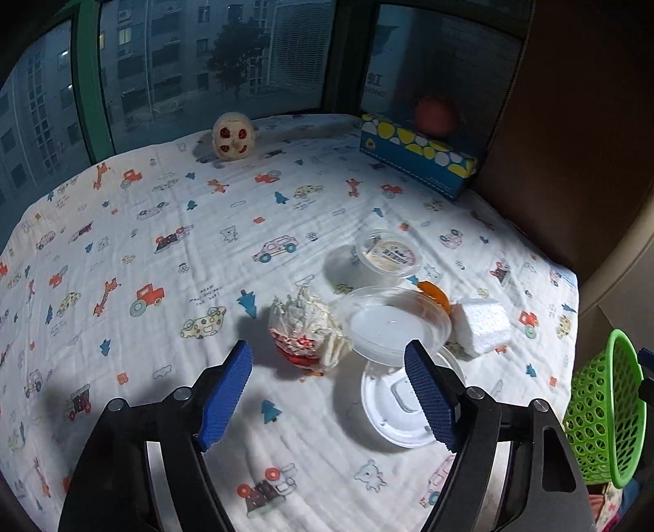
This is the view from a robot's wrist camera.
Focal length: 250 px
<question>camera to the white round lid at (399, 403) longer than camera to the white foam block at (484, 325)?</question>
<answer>Nope.</answer>
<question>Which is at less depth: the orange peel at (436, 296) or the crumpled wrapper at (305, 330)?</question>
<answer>crumpled wrapper</answer>
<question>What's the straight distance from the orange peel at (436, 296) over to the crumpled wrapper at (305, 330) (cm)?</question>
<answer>12.9</answer>
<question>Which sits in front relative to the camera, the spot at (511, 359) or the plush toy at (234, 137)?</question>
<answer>spot at (511, 359)</answer>
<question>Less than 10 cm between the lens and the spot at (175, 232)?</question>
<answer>Nope.</answer>
